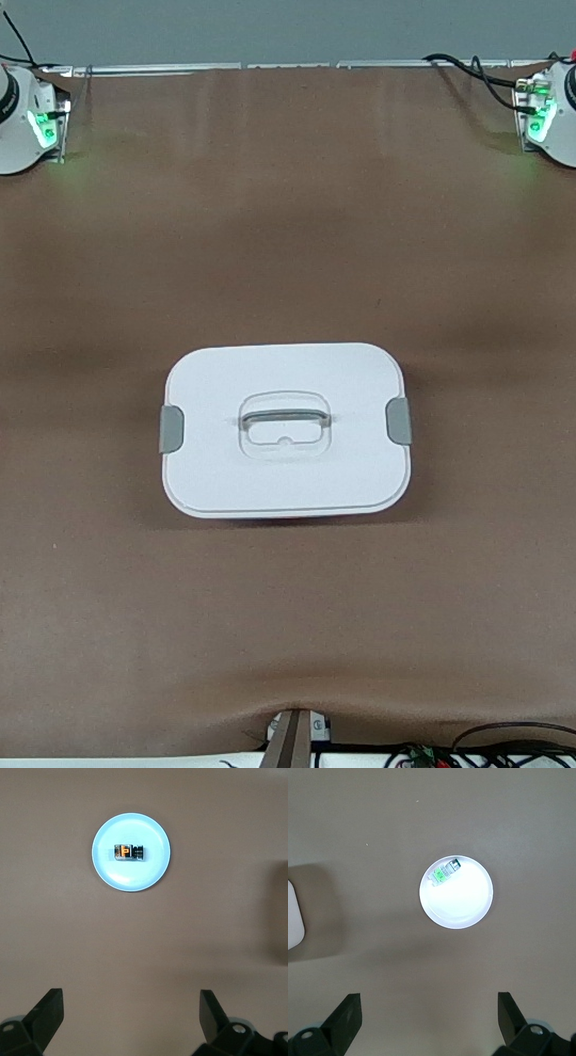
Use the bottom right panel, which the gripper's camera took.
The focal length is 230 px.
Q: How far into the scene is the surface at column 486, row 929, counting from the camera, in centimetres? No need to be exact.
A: The surface at column 486, row 929 has a depth from the camera of 61 centimetres.
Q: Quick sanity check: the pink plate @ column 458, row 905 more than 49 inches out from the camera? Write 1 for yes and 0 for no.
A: 0
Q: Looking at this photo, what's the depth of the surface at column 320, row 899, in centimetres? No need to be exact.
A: The surface at column 320, row 899 has a depth from the camera of 64 centimetres.
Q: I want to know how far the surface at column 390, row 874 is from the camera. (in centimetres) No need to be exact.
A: Looking through the camera, the surface at column 390, row 874 is about 61 centimetres away.
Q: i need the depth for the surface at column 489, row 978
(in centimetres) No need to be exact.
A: From the viewpoint of this photo, the surface at column 489, row 978 is 62 centimetres away.
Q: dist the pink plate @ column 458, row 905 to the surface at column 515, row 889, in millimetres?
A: Measured in 3D, the distance from the pink plate @ column 458, row 905 to the surface at column 515, row 889 is 149 millimetres.
